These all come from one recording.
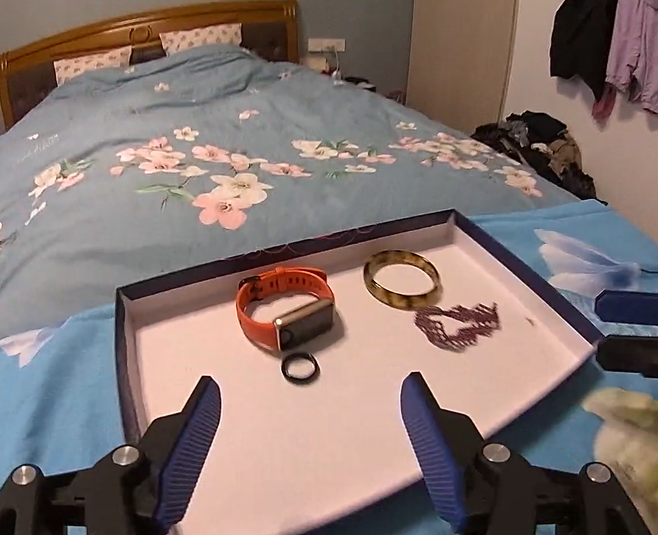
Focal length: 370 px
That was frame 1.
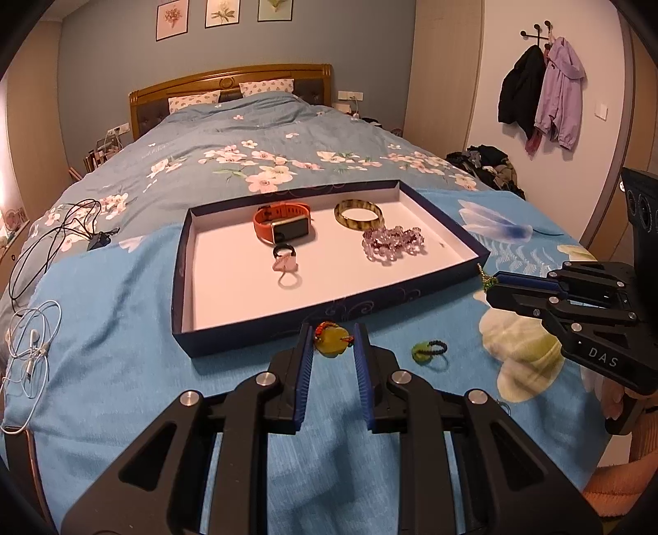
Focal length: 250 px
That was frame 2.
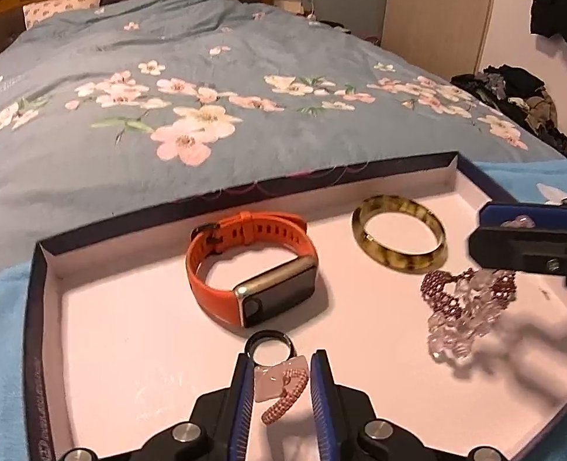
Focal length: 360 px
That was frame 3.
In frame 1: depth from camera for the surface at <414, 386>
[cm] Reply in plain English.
Seen from the camera, the surface at <414, 386> lies at a depth of 10.8 cm.

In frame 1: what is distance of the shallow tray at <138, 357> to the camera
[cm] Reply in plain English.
The distance between the lens and the shallow tray at <138, 357> is 21.7 cm.

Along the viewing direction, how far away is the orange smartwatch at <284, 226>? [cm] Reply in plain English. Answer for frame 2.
The distance from the camera to the orange smartwatch at <284, 226> is 25.8 cm.

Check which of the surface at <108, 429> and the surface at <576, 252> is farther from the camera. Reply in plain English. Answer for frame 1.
Of the two, the surface at <108, 429> and the surface at <576, 252>, the farther is the surface at <576, 252>.

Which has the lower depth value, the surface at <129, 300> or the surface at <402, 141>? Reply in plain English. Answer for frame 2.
Of the surface at <129, 300> and the surface at <402, 141>, nearest the camera position is the surface at <129, 300>.

